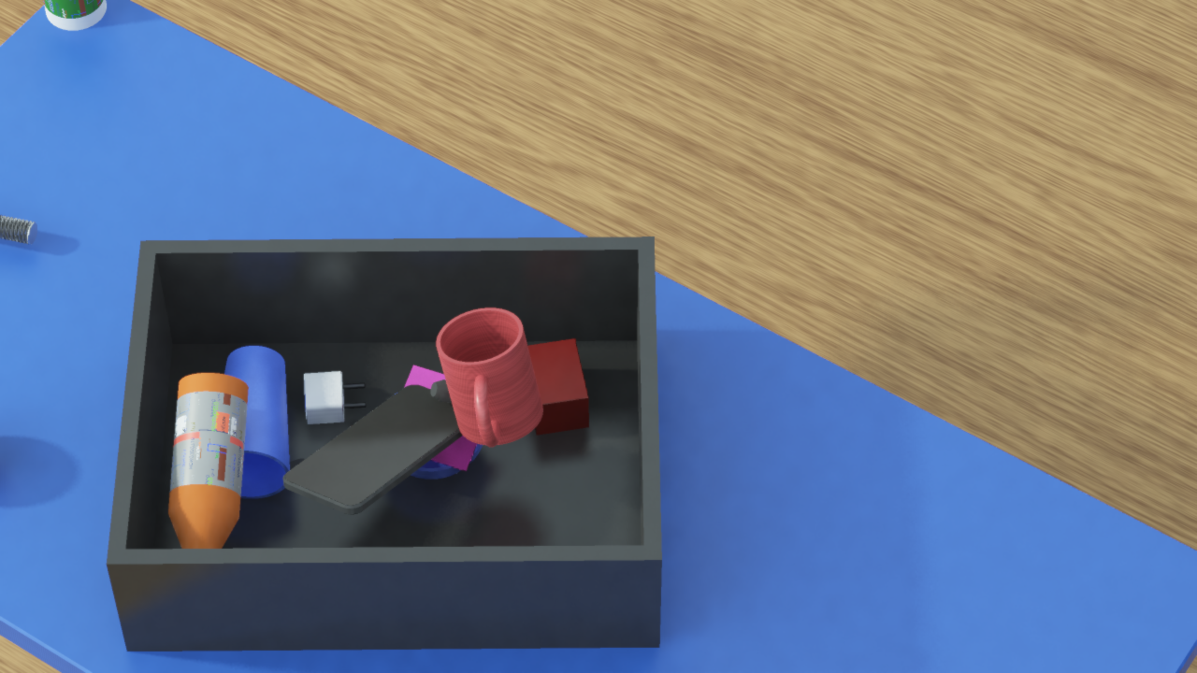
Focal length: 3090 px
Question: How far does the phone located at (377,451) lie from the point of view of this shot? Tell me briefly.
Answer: The camera is 2.3 m from the phone located at (377,451).

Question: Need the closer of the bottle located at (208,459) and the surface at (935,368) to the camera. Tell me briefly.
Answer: The bottle located at (208,459) is closer.

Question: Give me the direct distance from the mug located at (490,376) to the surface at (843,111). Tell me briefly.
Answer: It's about 1.4 m.

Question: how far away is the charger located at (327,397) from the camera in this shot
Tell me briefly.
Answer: Roughly 2.4 m.

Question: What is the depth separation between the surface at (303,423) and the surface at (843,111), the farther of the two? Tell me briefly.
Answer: 1.1 m more distance.

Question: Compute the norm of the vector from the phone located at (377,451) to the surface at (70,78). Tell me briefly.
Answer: 0.5 m

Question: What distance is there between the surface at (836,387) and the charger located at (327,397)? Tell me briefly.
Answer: Looks like 0.4 m.

